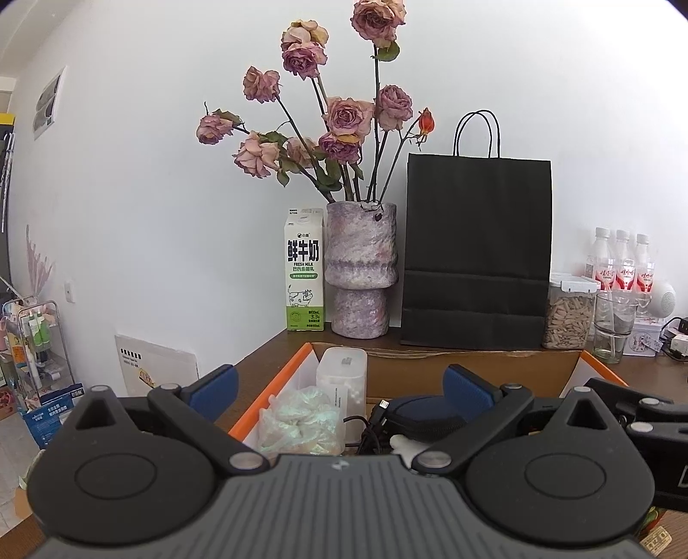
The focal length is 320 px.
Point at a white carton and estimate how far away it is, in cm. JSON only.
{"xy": [304, 249], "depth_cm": 59.4}
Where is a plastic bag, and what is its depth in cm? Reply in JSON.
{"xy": [299, 422], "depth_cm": 20.2}
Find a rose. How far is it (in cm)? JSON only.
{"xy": [254, 156], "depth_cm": 45.0}
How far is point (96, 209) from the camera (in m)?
0.89
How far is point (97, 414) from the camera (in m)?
0.07
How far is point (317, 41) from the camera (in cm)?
41.2
